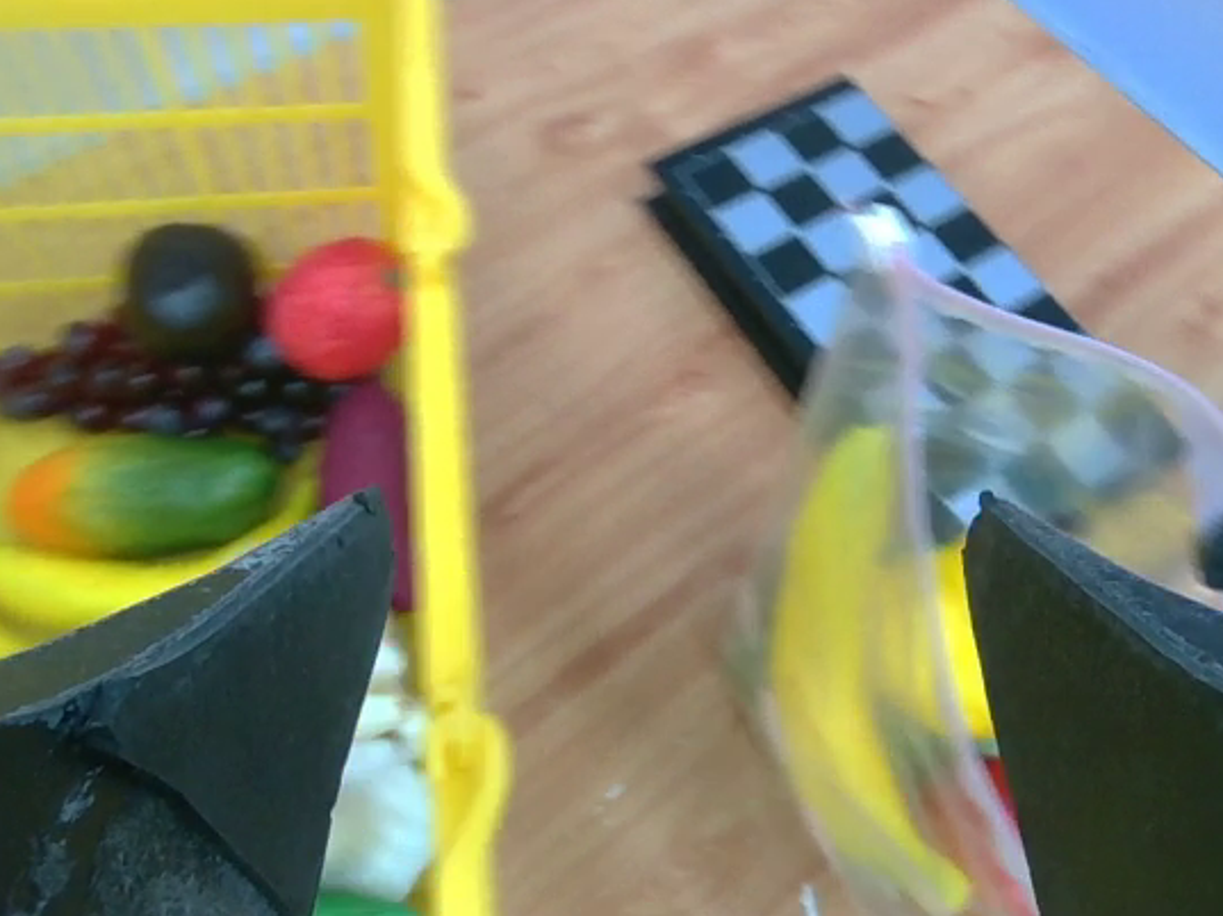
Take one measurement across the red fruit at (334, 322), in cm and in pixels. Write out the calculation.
Real span ~ 6.5 cm
Edges: (334, 242), (334, 381)
Span in pixels = 381 - 242 = 139 px
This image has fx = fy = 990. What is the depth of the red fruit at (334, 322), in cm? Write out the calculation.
Distance from the camera = focal length * real span / span in pixels = 990 * 6.5 / 139 = 46.3 cm
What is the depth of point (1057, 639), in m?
0.11
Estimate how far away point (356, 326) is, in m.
0.45
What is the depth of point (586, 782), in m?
0.46
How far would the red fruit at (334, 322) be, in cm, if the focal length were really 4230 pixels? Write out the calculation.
Distance from the camera = focal length * real span / span in pixels = 4230 * 6.5 / 139 = 197.8 cm
